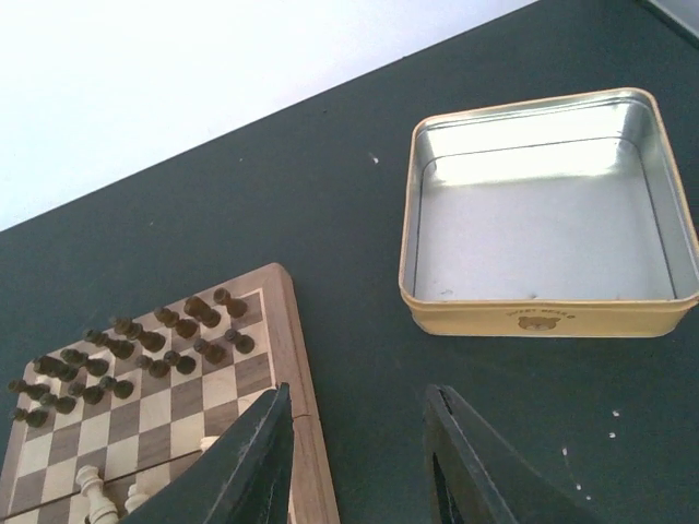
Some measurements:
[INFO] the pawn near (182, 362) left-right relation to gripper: left
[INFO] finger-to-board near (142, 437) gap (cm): 31.8
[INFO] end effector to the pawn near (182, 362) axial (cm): 20.8
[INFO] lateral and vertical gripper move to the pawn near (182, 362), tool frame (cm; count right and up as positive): [-14.1, -15.7]
